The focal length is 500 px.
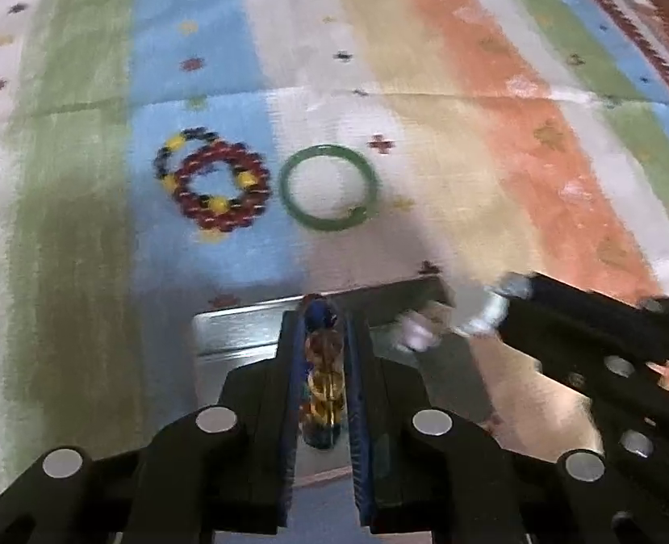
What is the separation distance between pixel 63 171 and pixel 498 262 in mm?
332

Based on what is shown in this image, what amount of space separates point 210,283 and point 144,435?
0.11 meters

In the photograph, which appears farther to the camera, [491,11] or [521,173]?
[491,11]

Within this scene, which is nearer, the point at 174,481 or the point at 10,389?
the point at 174,481

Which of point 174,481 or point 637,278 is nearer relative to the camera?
point 174,481

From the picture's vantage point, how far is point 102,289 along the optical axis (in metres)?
0.29

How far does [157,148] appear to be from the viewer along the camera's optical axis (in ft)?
1.14

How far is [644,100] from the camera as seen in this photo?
0.54m

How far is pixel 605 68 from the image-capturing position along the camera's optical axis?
0.55 m

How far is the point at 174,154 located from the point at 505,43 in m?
0.40

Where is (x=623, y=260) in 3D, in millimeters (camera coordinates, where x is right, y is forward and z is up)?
(260, 394, 3)

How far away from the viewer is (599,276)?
37.9 cm

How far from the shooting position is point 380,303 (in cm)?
27.2

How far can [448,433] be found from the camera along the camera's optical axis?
3.05 inches

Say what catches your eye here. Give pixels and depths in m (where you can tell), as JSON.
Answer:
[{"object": "green bangle", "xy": [329, 188]}, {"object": "multicoloured bead bracelet", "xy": [323, 376]}, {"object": "shiny metal tray", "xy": [233, 332], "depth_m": 0.254}]

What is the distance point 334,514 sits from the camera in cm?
25.7

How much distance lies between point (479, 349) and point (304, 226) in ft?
0.48

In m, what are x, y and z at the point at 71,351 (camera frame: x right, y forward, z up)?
(-0.155, 0.264, -0.052)
